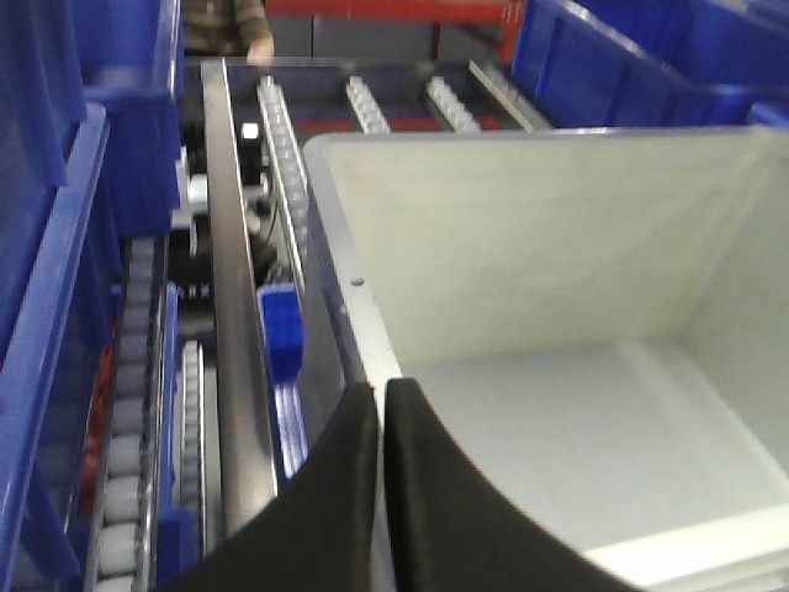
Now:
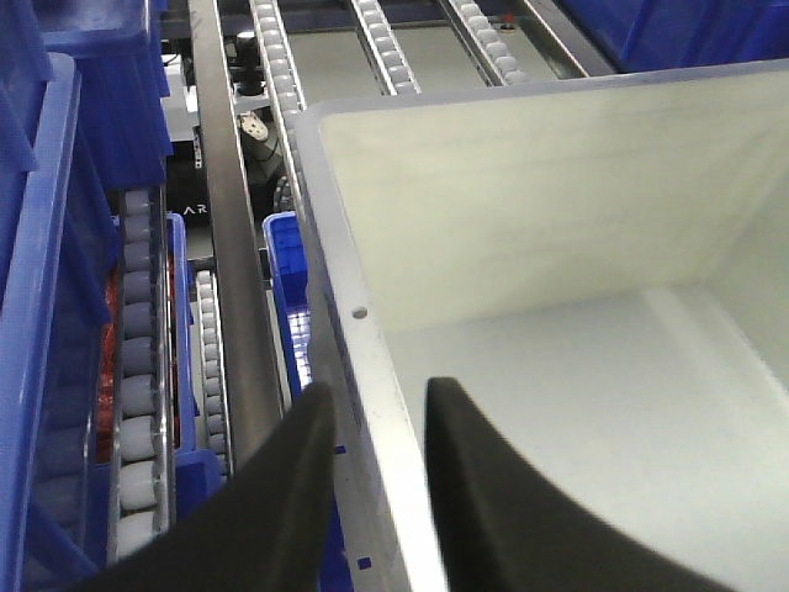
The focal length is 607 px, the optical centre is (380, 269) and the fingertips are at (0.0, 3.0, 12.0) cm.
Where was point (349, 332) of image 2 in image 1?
[348, 295]
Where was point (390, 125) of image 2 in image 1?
[386, 156]
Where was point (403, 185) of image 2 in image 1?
[395, 214]
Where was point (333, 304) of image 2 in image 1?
[333, 286]
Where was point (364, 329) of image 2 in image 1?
[361, 293]
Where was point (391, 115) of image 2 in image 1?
[388, 147]
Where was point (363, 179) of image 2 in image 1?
[361, 204]
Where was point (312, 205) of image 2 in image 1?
[317, 204]
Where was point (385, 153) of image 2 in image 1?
[380, 182]
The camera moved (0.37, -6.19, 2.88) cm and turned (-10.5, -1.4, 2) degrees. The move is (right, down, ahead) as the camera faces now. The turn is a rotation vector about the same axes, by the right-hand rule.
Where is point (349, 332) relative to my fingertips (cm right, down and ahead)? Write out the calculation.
Same point in image 1: (348, 295)
Lens distortion: small
Without the rotation = (348, 295) rotated by (10.5, 1.4, -2) degrees = (362, 184)
Parallax in y = 184 − 332 = -148 px
Pixels from centre = 184 − 269 = -85 px
Depth = (focal length × move down − pixels from centre × move ahead) / parallax = (607 × (-6.19) − (-85) × 2.88) / (-148) = (-3757.33 − (-244.8)) / (-148) = -3512.53 / (-148) = 23.7 cm
Right of the camera = (x − centre x) × depth / focal length = (349 − 380) × 23.7 / 607 = -1.2 cm
Down from the camera = (y − centre y) × depth / focal length = (332 − 269) × 23.7 / 607 = 2.5 cm
From the fingertips = (right, down, depth) − fingertips = (-1.2, 2.5, 23.7) − (0.0, 3.0, 12.0) = (-1.2, -0.5, 11.7) cm
Would the fingertips close on that exact spot? no
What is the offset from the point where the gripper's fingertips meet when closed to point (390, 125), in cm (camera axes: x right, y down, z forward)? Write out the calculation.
Same point in image 1: (386, 156)
Lens distortion: small
Without the rotation = (386, 156) rotated by (10.5, 1.4, -2) degrees = (395, 35)
Parallax in y = 35 − 125 = -90 px
Pixels from centre = 35 − 269 = -234 px
Depth = (focal length × move down − pixels from centre × move ahead) / parallax = (607 × (-6.19) − (-234) × 2.88) / (-90) = (-3757.33 − (-673.92)) / (-90) = -3083.41 / (-90) = 34.3 cm
Right of the camera = (x − centre x) × depth / focal length = (390 − 380) × 34.3 / 607 = 0.6 cm
Down from the camera = (y − centre y) × depth / focal length = (125 − 269) × 34.3 / 607 = -8.1 cm
From the fingertips = (right, down, depth) − fingertips = (0.6, -8.1, 34.3) − (0.0, 3.0, 12.0) = (0.6, -11.1, 22.3) cm
Would the fingertips close on that exact spot? no
